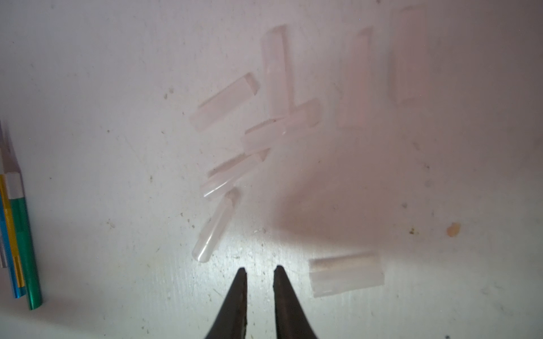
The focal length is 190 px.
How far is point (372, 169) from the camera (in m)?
0.109
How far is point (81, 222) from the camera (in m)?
0.156
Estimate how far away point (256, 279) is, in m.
0.130
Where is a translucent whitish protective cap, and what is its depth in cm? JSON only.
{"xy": [340, 274], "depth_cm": 11.9}
